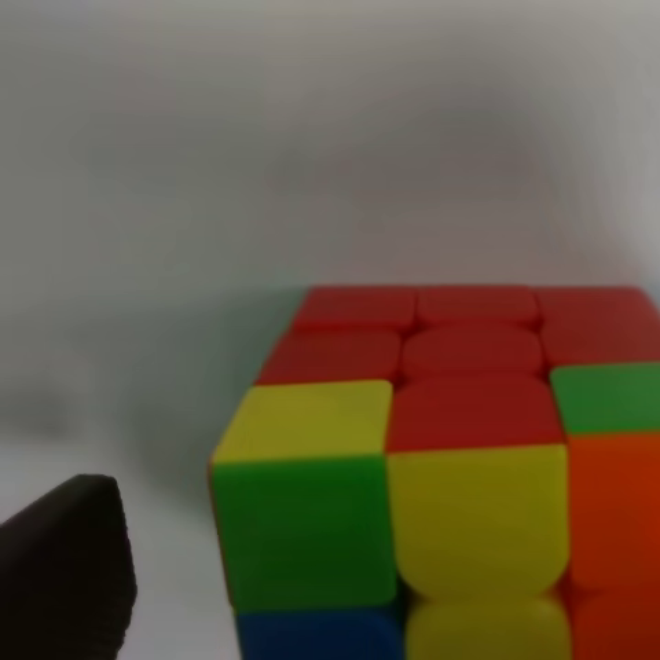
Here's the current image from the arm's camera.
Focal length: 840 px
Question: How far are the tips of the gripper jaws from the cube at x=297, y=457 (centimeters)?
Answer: 4.4 cm.

